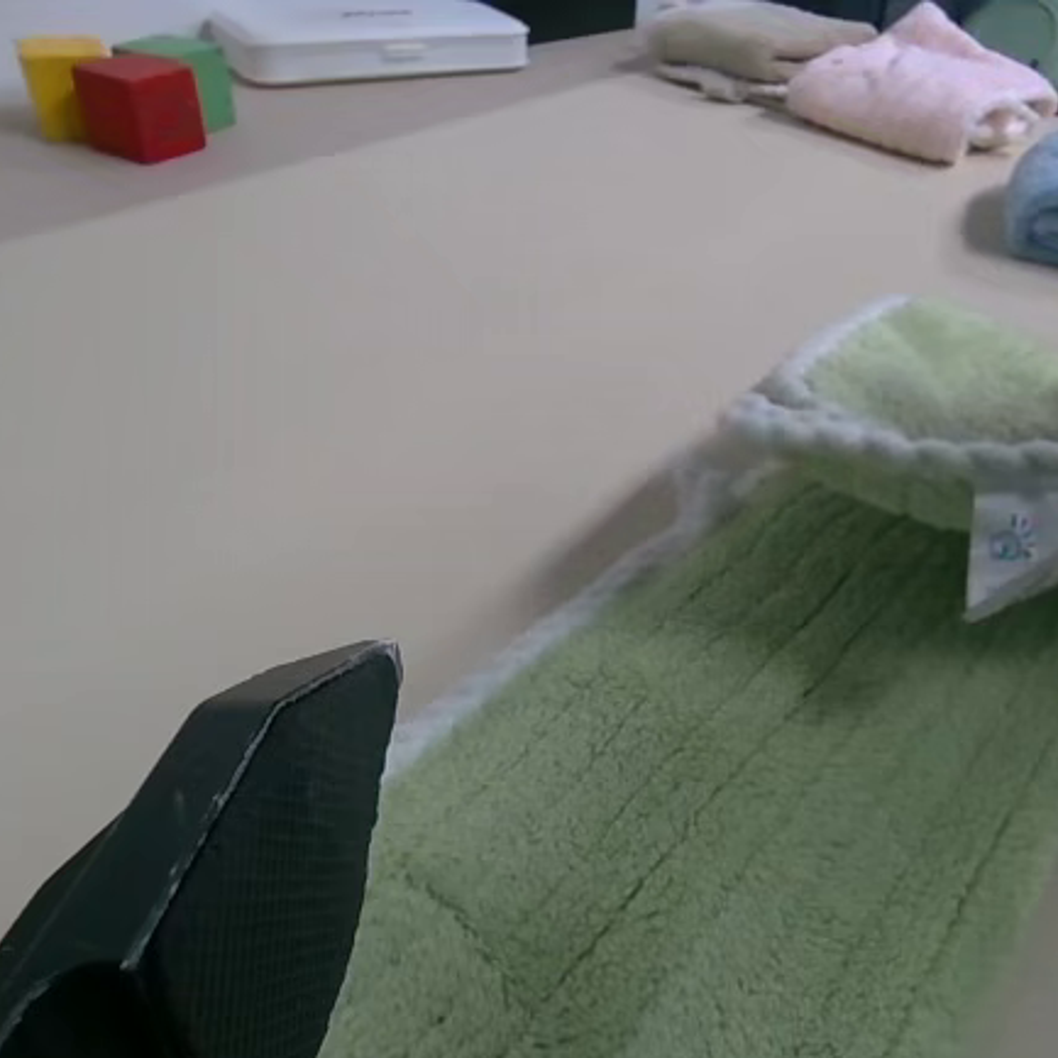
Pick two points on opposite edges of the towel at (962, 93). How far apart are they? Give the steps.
Physical size ≈ 13.8 cm
Endpoints: (834, 51), (1038, 119)
Size in pixels = √((1038 - 834)² + (119 - 51)²) = 215 px
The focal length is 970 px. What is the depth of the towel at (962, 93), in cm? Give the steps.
Depth = focal length · physical size / size in pixels = 970 · 13.8 / 215 = 62.3 cm
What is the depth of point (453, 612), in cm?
22.7
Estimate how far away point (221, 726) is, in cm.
7.2
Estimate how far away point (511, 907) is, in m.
0.168
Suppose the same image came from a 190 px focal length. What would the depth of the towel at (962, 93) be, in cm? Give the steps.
Depth = focal length · physical size / size in pixels = 190 · 13.8 / 215 = 12.2 cm
